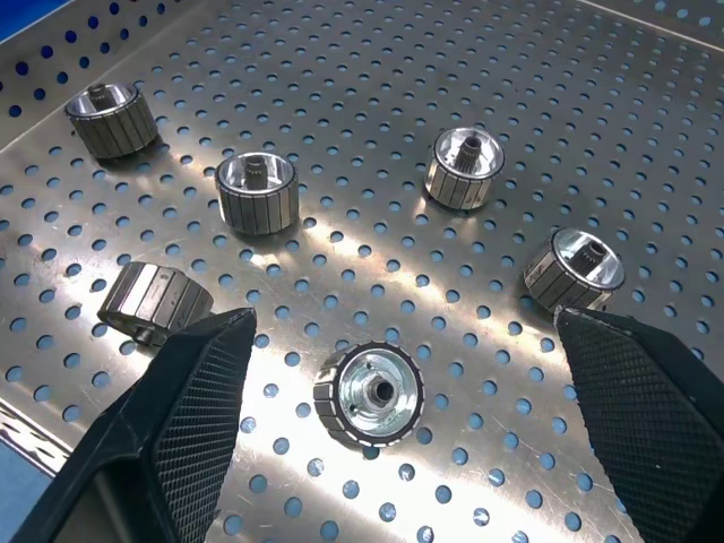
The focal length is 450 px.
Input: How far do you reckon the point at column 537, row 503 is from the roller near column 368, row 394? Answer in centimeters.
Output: About 8.5cm.
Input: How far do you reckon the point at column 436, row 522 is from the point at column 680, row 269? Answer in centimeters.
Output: About 18.7cm.
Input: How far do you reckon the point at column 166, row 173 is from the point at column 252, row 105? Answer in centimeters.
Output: About 6.7cm.
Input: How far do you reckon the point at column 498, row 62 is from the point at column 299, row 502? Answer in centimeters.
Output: About 29.5cm.
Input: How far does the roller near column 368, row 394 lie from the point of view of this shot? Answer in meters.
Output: About 0.161m.
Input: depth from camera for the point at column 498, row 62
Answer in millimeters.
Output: About 306mm.
